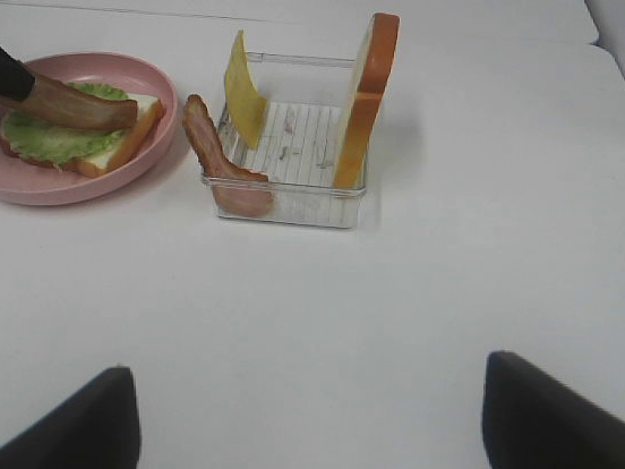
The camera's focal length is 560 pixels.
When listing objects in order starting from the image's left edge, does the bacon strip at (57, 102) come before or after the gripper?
before
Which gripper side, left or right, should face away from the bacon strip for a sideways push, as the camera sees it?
right
